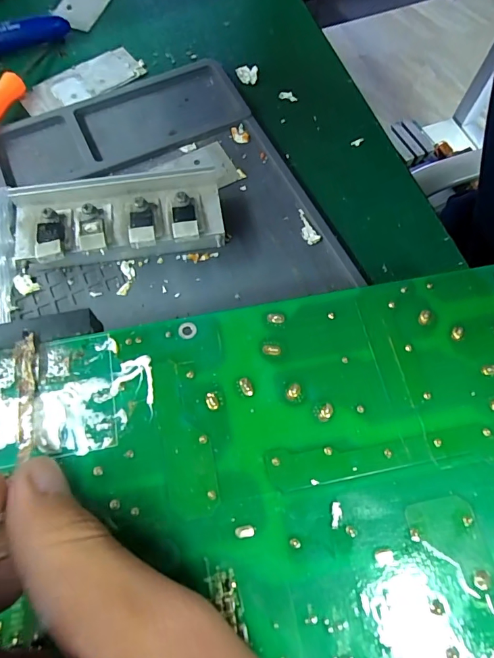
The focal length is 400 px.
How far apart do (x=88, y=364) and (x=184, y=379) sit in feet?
0.106

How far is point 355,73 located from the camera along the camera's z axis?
1.325 m

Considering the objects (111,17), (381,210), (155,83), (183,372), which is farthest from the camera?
(111,17)

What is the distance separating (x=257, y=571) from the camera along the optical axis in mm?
106

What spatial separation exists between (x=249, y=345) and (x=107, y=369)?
48 mm

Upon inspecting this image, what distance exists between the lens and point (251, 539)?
0.359ft

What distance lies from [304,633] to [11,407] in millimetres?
105

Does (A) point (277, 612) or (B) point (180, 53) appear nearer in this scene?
(A) point (277, 612)

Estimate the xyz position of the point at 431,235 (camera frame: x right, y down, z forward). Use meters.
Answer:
(0.089, -0.045, 0.193)

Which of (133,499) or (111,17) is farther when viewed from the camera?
(111,17)

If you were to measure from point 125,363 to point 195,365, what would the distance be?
0.023 metres

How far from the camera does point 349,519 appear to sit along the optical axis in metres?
0.112

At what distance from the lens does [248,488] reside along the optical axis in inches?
4.52

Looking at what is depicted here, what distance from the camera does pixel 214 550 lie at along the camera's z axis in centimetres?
10.8

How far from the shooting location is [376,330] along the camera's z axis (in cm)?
13.7

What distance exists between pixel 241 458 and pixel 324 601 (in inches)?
1.69

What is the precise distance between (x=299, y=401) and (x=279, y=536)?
0.039 m

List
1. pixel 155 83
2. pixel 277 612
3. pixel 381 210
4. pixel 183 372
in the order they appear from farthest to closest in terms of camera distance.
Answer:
pixel 155 83
pixel 381 210
pixel 183 372
pixel 277 612

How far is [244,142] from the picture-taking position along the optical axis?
21.1 centimetres

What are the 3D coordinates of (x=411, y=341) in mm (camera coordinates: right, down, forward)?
(56, 4, 135)

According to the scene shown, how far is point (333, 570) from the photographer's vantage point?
10.6cm

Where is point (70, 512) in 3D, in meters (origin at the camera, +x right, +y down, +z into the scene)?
(-0.040, 0.042, 0.089)

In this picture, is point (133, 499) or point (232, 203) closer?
point (133, 499)
